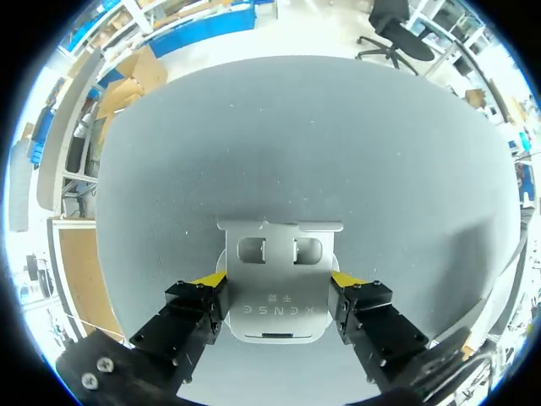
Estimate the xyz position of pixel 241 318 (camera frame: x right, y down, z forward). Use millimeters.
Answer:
(-23, 69, 96)

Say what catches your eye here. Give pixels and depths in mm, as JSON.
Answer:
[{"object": "metal phone stand", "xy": [275, 296], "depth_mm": 96}]

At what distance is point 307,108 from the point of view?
17.0 centimetres

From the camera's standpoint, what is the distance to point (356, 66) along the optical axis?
0.571ft

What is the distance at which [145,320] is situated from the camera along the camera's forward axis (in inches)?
6.26

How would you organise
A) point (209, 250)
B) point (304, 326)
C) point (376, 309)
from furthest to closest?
1. point (209, 250)
2. point (304, 326)
3. point (376, 309)

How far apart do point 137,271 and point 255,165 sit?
0.654 ft

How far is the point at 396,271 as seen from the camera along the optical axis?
0.517 feet

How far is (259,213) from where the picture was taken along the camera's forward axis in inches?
6.48

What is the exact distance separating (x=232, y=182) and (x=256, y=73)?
0.481ft

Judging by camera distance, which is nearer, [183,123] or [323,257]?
[323,257]

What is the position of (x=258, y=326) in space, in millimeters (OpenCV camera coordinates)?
(-13, 74, 95)

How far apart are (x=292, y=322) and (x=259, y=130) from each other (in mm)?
171

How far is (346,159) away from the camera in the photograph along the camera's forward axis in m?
0.166

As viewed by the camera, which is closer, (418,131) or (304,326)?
(304,326)

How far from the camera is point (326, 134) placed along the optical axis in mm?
168

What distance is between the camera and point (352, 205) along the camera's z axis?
0.535ft

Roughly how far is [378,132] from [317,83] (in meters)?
0.093
